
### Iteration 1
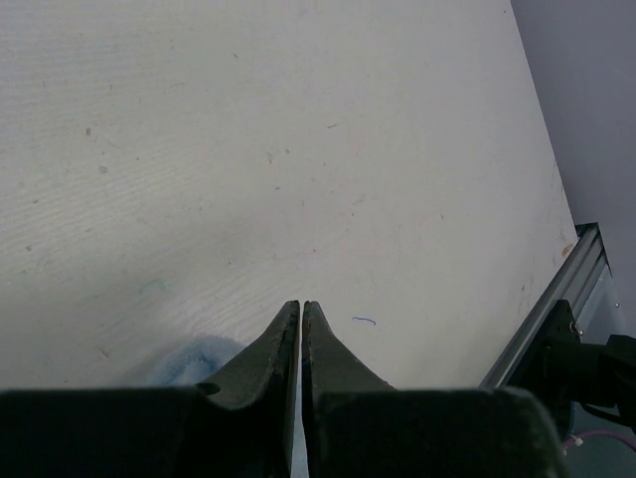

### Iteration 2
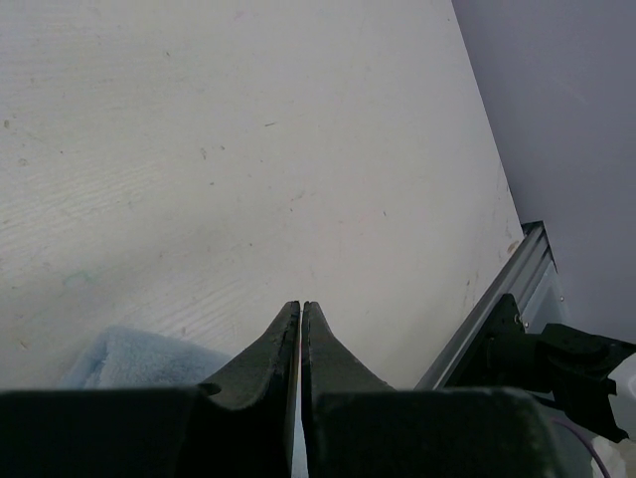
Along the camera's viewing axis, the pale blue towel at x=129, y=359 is 20.3 centimeters out.
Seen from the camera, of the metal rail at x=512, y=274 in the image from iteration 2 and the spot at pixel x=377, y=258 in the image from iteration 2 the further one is the metal rail at x=512, y=274 in the image from iteration 2.
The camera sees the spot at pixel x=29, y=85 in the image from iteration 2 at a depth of 19.3 centimeters.
